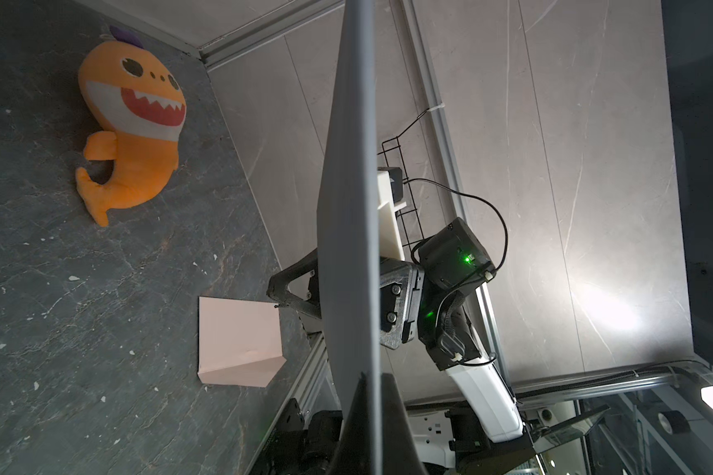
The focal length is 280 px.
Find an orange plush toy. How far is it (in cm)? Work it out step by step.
Pixel: (133, 95)
Edge pixels: (129, 207), (133, 34)
Size in pixels = √((133 - 129)² + (207 - 34)²) = 173 px
Real size ≈ 22.0 cm
Depth = focal length × real size / size in pixels = 280 × 22.0 / 173 = 35.6 cm
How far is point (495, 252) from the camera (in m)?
0.71
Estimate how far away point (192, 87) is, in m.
0.58
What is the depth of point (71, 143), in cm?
34.3
